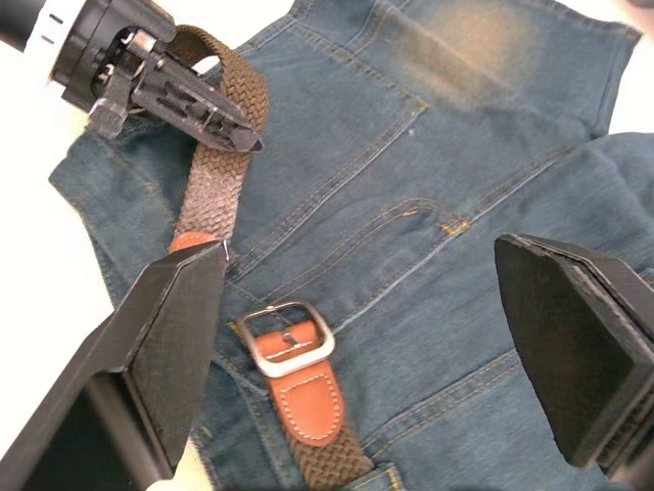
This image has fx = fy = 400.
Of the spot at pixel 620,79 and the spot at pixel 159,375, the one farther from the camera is the spot at pixel 620,79.
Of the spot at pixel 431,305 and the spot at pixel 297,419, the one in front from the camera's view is the spot at pixel 297,419.
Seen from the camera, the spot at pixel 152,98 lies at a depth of 20.1 cm.
